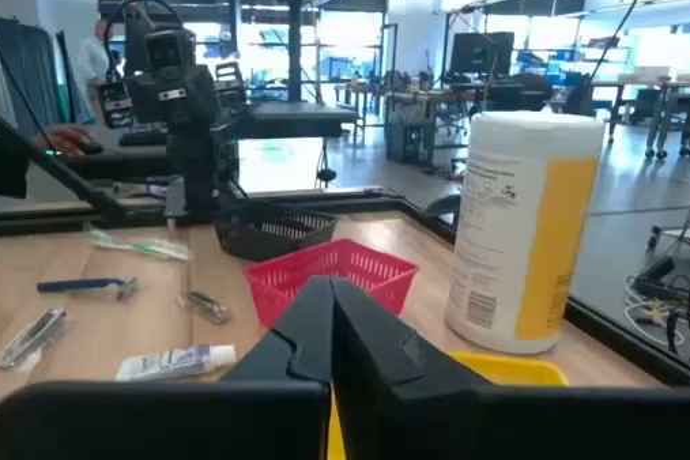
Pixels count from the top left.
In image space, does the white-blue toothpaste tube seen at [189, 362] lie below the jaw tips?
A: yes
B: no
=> A: yes
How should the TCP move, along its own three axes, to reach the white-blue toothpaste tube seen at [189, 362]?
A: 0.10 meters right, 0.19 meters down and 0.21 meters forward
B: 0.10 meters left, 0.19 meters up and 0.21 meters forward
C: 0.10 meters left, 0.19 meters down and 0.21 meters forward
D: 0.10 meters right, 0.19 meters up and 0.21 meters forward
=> C: 0.10 meters left, 0.19 meters down and 0.21 meters forward
